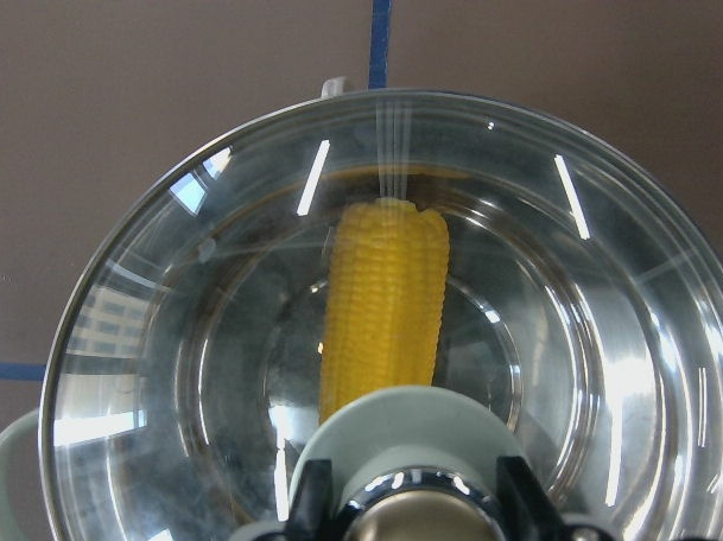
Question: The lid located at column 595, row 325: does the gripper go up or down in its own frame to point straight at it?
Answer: up

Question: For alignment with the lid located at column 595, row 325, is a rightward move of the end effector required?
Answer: Yes.

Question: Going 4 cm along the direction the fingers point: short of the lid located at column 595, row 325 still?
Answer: Yes.

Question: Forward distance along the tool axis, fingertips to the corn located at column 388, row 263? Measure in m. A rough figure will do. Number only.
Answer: 0.07

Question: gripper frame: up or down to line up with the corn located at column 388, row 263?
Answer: up

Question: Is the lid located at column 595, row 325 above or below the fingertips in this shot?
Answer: Above.

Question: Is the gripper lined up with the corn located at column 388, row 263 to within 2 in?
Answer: No.

